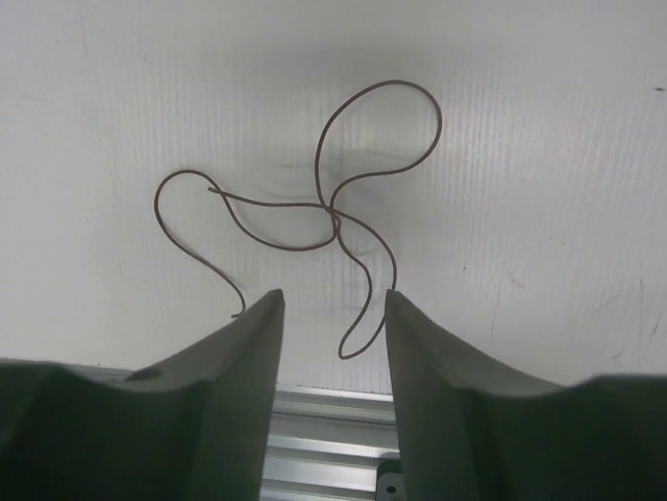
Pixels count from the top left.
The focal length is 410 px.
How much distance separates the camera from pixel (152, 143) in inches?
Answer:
8.9 in.
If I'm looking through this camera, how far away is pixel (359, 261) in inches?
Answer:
9.1 in.
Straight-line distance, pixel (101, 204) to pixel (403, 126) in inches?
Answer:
7.1 in.
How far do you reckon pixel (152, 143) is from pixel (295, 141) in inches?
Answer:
3.2 in.
